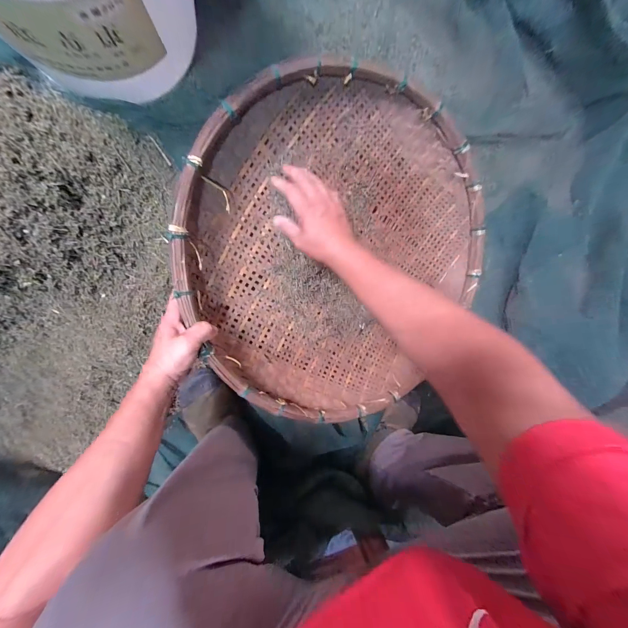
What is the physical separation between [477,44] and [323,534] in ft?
3.302

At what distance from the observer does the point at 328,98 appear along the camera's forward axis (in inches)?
16.07

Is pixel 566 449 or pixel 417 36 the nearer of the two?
pixel 566 449

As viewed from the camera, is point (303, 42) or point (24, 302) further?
point (303, 42)

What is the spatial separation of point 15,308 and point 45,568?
14.38 inches

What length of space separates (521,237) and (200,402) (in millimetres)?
705

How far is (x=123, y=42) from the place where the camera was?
0.986 ft

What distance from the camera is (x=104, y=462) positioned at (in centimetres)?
26.4

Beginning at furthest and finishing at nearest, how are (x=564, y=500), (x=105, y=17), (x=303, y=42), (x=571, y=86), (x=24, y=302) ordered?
(x=571, y=86) → (x=303, y=42) → (x=24, y=302) → (x=105, y=17) → (x=564, y=500)

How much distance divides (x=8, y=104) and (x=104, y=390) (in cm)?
41.0

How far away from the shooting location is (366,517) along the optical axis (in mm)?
572

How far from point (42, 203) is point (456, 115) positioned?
0.731 m

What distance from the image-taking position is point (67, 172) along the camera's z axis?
0.369 metres

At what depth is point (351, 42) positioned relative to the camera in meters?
0.469

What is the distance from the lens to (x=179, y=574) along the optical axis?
165 millimetres

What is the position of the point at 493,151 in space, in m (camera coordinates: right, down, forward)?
(0.383, -0.348, 0.579)

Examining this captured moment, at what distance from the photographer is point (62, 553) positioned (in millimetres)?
218

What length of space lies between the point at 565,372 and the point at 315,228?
56.1 centimetres

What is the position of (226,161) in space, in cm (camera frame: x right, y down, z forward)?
(-12.4, -21.8, 38.7)

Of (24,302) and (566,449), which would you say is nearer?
(566,449)

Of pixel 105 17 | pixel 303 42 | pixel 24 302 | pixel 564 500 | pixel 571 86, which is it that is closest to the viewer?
pixel 564 500

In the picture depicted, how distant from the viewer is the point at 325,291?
20.12 inches

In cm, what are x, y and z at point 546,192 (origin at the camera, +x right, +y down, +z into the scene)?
(47.5, -24.8, 55.3)
